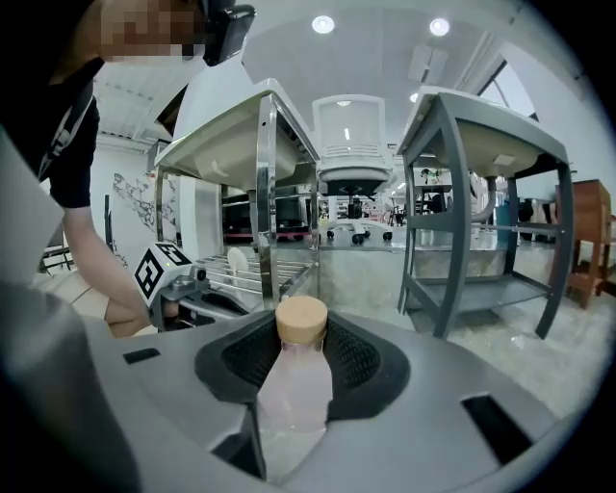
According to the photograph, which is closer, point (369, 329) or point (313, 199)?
point (369, 329)

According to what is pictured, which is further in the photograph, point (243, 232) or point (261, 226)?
point (243, 232)

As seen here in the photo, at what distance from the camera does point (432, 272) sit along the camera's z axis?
0.551 meters

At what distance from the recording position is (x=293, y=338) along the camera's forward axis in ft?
0.285

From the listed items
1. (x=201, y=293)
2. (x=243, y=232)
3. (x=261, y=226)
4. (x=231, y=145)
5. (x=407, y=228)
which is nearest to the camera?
(x=201, y=293)

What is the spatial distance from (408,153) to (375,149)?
352 mm

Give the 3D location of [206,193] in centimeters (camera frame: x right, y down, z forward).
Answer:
(-64.6, -31.8, 81.5)

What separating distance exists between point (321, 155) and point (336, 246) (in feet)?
1.849

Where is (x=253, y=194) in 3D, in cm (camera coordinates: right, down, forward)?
(-21.7, -19.6, 57.3)

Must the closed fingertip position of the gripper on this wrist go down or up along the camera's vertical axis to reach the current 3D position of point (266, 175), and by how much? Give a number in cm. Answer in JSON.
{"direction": "up", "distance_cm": 18.9}

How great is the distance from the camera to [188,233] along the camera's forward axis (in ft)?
2.650

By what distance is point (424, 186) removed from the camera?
1.951 m

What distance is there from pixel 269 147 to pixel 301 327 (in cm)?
32.1

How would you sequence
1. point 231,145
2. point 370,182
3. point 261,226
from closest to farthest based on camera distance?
point 261,226, point 231,145, point 370,182

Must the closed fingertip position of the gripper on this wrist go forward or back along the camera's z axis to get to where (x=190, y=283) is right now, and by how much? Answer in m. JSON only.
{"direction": "forward", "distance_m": 0.065}

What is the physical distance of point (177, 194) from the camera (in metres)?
0.849

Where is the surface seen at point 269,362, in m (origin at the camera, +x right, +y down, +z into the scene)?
(-0.026, 0.087, 0.085)

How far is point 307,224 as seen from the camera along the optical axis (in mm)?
1066

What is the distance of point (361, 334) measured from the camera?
6.6cm

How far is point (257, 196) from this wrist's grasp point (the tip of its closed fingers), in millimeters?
252

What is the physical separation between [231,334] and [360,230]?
76.5 cm

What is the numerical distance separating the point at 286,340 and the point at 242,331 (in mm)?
35

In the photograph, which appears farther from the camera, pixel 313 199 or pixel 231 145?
pixel 313 199

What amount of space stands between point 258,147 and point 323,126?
729mm

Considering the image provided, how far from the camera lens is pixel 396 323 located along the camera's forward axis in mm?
529

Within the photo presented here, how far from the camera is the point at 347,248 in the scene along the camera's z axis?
2.249 feet

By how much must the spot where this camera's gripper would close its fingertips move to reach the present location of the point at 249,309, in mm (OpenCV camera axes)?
(-77, 50, 94)
